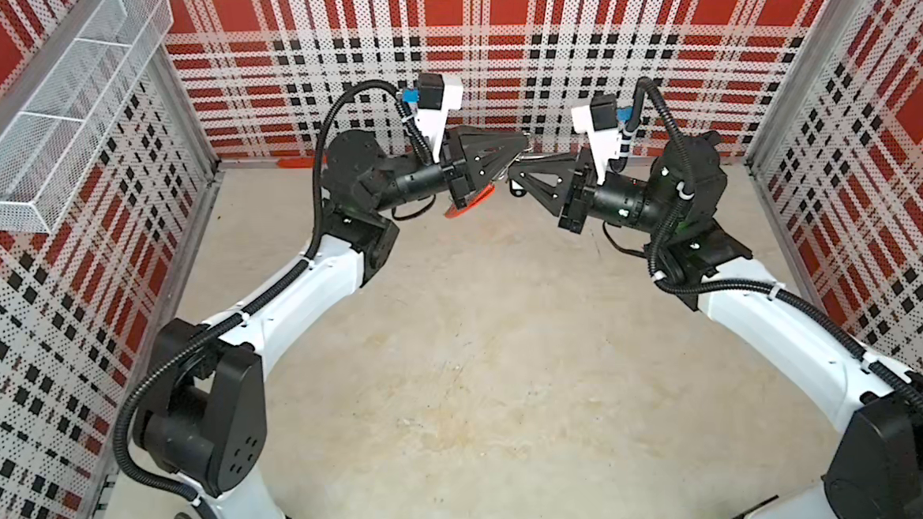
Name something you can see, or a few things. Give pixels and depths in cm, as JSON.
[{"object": "white wire mesh basket", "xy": [30, 177], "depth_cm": 70.3}]
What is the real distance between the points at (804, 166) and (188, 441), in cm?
114.3
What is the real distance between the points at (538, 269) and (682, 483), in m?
0.405
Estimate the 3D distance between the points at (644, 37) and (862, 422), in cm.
81.4
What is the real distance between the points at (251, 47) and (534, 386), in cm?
78.8
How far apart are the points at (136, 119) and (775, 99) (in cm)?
121.9
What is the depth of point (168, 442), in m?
0.476
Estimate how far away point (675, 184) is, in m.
0.586
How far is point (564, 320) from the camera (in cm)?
100.4
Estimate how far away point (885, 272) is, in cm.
91.0
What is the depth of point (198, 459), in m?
0.468
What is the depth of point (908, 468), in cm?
42.8
